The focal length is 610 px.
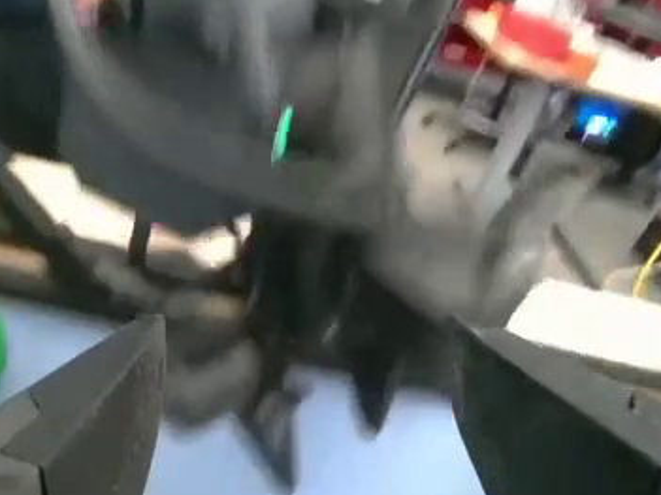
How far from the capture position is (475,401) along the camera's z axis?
0.097 metres

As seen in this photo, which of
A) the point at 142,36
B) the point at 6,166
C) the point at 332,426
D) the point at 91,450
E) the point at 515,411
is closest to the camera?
the point at 91,450

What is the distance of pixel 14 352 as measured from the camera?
1.101 ft

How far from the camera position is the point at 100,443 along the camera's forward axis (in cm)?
6.9

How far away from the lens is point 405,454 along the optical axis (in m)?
0.373

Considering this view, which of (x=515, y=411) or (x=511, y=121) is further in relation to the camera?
(x=511, y=121)

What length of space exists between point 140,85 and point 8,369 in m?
0.254

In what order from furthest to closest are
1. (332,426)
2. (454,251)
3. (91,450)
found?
(332,426) → (454,251) → (91,450)

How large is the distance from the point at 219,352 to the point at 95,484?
0.440ft

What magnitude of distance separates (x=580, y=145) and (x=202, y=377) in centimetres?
385.5

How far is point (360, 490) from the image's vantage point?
341mm

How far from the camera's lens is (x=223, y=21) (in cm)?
13.5

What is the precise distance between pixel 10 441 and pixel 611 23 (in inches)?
143.64

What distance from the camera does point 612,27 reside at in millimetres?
3215

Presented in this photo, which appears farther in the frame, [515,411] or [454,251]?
[454,251]

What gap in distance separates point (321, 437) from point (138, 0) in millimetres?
284

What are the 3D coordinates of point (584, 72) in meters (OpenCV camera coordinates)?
(0.840, -0.589, 2.161)

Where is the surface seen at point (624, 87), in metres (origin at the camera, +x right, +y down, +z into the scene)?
(0.959, -0.532, 2.151)

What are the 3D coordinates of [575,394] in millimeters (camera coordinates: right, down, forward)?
(29, 17, 78)

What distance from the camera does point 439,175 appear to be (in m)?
2.939

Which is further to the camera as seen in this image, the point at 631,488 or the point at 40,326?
the point at 40,326

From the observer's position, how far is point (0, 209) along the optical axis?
13.23 inches

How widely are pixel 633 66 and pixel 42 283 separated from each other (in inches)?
96.19
